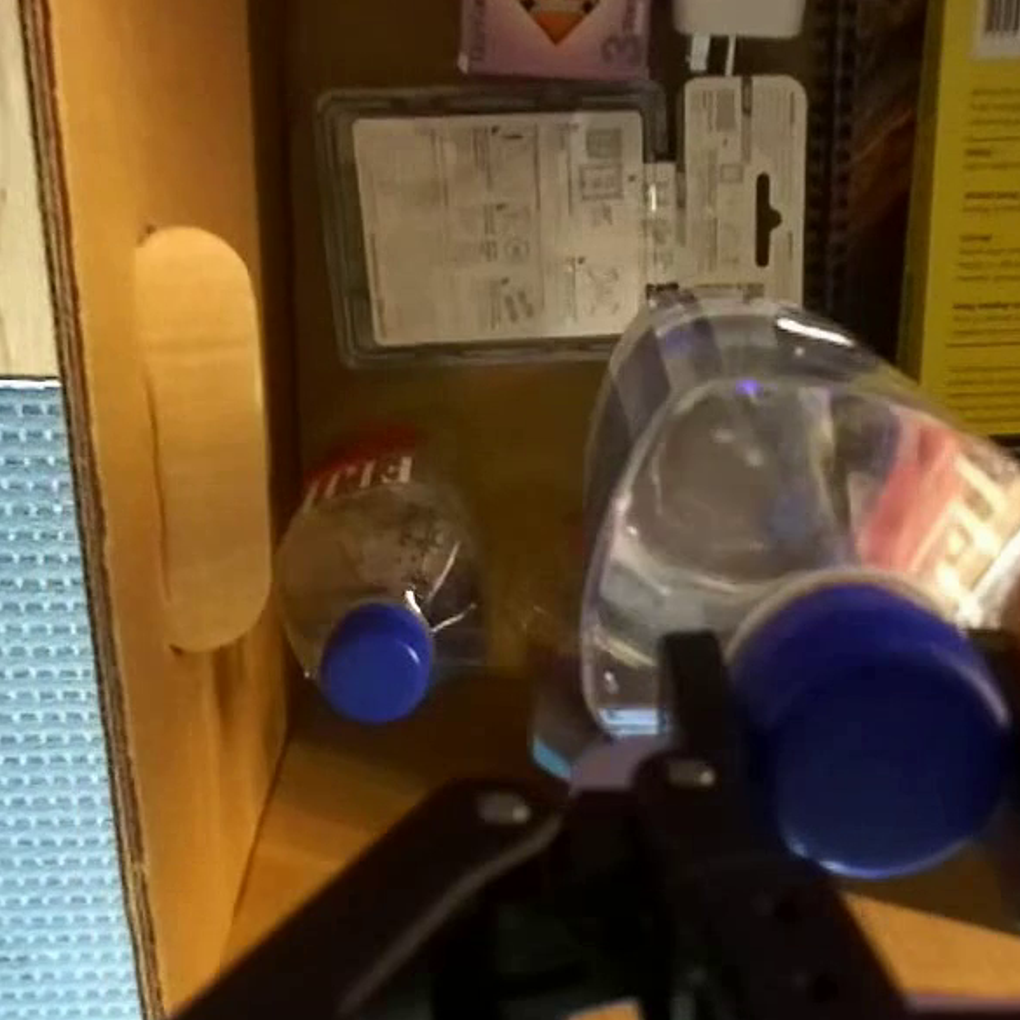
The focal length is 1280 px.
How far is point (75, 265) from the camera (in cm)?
22.9
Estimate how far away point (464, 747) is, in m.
0.454
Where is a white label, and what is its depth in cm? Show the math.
Pixel: (506, 189)
Opposite edges: (363, 233), (642, 222)
Size in pixels = sqrt((642 - 363)^2 + (233 - 222)^2) = 279 px
True size: about 9.6 cm
Distance from the camera = focal length * true size / size in pixels = 1280 * 9.6 / 279 = 44.0 cm
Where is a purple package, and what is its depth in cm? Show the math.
Pixel: (590, 32)
Opposite edges: (462, 24), (647, 24)
Size in pixels = 647 - 462 = 185 px
True size: about 5.7 cm
Distance from the camera = focal length * true size / size in pixels = 1280 * 5.7 / 185 = 39.4 cm
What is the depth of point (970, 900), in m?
0.423
